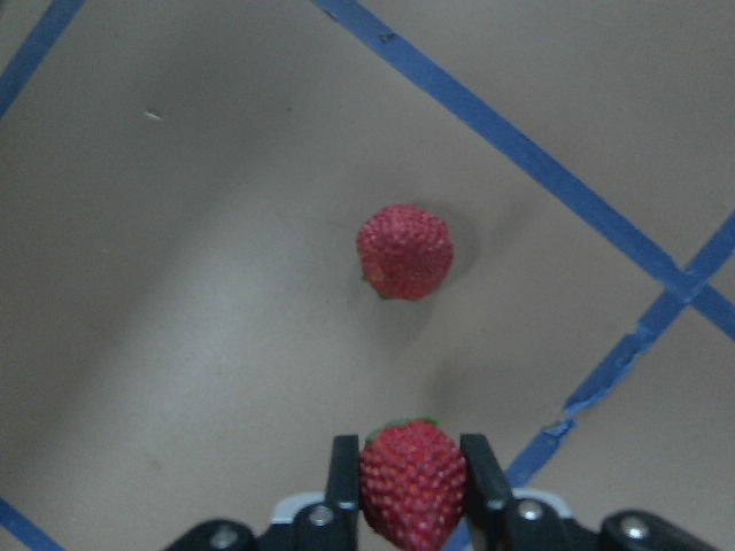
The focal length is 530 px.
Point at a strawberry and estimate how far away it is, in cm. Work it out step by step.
Pixel: (404, 243)
Endpoints: (358, 251), (453, 251)
Size in the image = 453 - 358 = 95 px
Real size ≈ 3.0 cm
Distance = focal length · real size / size in the image = 530 · 3.0 / 95 = 16.7 cm
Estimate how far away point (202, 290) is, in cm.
19.9
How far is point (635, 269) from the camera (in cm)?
19.3
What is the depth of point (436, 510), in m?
0.130
